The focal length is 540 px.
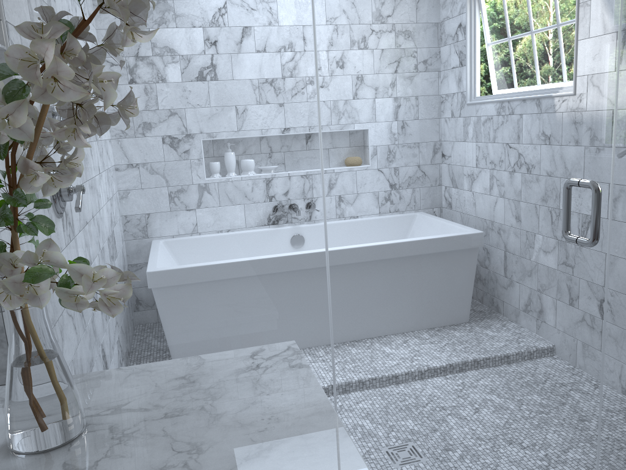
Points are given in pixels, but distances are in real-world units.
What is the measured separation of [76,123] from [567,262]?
4.03 m

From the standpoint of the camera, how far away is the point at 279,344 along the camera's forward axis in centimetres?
122

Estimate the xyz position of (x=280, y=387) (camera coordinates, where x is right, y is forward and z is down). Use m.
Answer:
(-0.06, 1.02, 0.29)

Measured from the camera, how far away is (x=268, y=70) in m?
5.57

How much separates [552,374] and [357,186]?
7.99 feet

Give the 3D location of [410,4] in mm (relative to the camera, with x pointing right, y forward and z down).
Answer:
(1026, 5704, -2422)

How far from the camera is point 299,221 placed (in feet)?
17.2

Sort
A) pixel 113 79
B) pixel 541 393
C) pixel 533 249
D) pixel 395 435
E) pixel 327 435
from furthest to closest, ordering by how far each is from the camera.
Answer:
pixel 533 249, pixel 541 393, pixel 395 435, pixel 327 435, pixel 113 79

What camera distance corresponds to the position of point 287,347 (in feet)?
3.95

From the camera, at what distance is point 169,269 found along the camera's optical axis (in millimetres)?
4533

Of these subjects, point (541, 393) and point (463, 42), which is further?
point (463, 42)

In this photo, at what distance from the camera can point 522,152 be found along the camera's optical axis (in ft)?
15.2

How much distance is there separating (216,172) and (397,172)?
1806mm

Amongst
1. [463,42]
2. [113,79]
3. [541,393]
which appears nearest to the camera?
[113,79]

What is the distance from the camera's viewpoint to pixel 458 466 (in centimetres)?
309

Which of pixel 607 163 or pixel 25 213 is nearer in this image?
pixel 25 213

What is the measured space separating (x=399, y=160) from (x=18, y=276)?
4.86m

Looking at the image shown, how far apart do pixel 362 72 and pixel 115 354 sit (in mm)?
3565

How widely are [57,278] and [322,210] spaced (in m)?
2.45

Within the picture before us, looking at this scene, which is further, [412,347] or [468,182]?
[468,182]

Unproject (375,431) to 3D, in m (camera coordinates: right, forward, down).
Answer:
(0.39, 3.37, 1.22)

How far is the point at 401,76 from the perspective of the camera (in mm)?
5575

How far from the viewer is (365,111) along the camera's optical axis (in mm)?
5487
